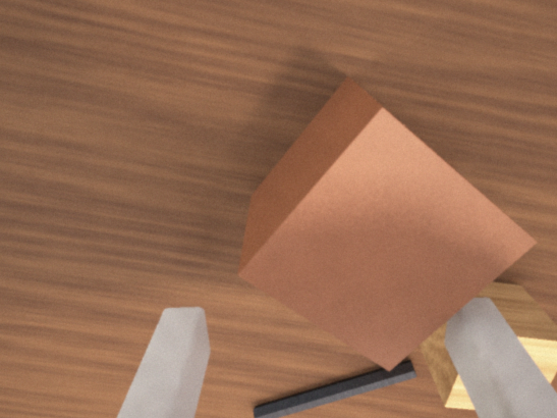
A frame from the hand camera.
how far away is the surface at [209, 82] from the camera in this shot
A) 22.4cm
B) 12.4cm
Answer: B
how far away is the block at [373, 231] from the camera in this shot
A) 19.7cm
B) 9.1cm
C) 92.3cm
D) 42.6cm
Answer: B
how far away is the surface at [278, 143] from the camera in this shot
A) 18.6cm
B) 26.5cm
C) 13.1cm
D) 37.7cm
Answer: C
